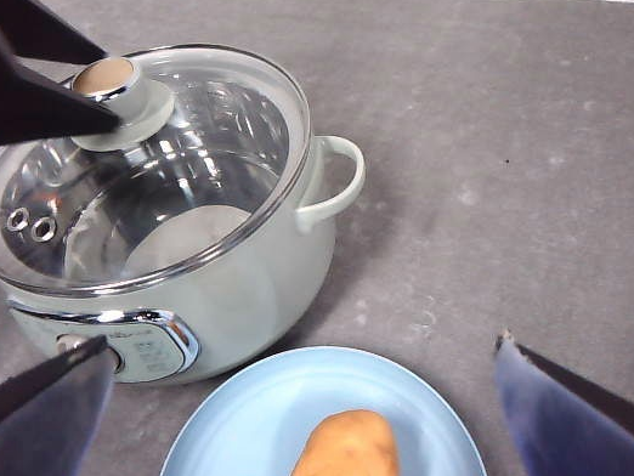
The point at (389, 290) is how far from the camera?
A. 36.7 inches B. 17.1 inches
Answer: B
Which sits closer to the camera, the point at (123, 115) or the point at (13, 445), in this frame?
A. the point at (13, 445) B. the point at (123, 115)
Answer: A
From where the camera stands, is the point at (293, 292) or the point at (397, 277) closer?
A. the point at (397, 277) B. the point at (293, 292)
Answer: B
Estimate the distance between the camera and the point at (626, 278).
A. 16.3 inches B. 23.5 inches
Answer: A
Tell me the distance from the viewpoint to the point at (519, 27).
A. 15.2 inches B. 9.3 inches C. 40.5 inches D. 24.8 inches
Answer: D
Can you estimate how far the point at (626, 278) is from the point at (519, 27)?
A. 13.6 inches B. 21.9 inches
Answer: A
